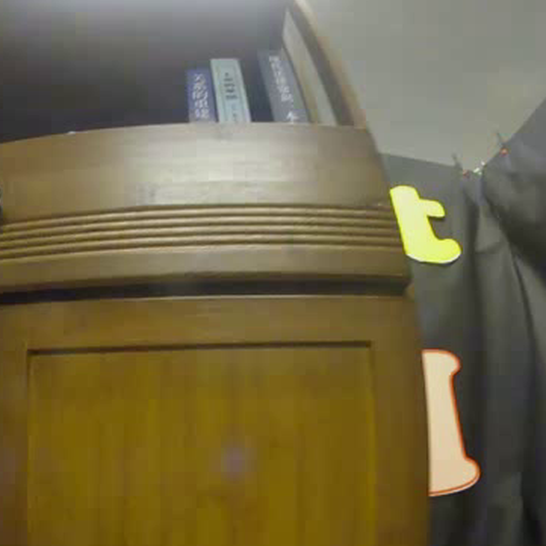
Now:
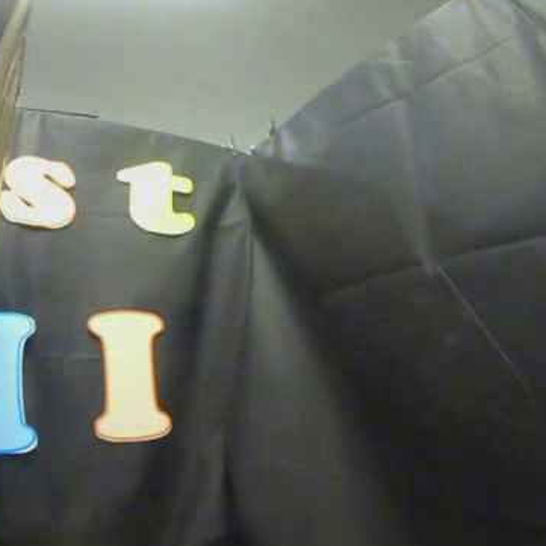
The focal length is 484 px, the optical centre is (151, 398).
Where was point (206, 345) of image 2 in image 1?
[492, 381]
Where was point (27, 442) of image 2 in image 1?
hidden
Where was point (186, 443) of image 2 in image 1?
[480, 492]
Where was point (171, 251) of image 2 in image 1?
[446, 281]
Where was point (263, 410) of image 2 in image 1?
out of view
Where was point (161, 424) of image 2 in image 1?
[470, 472]
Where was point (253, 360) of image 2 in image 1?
out of view
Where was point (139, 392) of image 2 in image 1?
[447, 439]
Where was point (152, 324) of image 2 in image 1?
[447, 363]
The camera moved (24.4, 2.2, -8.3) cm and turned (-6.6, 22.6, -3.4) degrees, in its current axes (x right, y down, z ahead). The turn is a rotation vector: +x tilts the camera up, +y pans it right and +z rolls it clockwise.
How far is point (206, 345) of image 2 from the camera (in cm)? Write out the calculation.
Same point in image 1: (492, 381)
Lens distortion: too large to triangulate
Depth by eye ~ 118.7 cm
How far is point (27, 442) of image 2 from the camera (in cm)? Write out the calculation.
Same point in image 1: hidden, so can't triangulate
Depth by eye ~ 95.6 cm
